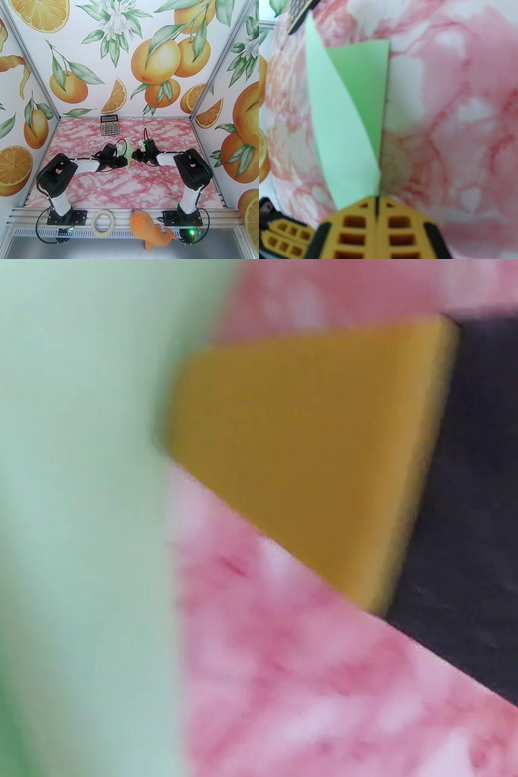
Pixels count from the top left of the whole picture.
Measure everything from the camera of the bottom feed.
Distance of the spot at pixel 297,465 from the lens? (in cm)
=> 9.8 cm.
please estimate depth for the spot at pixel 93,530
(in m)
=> 0.117 m.
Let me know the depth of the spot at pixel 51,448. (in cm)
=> 11.1 cm.
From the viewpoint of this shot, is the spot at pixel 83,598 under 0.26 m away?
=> Yes.
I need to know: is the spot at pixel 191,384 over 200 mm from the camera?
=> No.
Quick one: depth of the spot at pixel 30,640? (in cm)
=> 10.9 cm.
